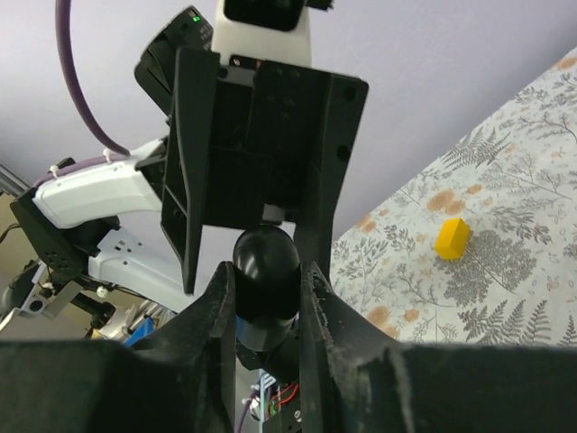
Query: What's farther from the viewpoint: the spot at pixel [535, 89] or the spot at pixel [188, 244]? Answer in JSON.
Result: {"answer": "spot at pixel [535, 89]"}
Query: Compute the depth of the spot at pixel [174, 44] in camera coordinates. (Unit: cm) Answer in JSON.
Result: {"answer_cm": 26.4}
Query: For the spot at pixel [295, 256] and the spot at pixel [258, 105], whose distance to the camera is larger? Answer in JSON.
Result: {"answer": "spot at pixel [258, 105]"}
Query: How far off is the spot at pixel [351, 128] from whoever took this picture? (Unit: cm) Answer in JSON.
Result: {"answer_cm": 21.0}
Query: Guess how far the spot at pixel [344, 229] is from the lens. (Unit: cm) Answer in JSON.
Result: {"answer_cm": 82.9}
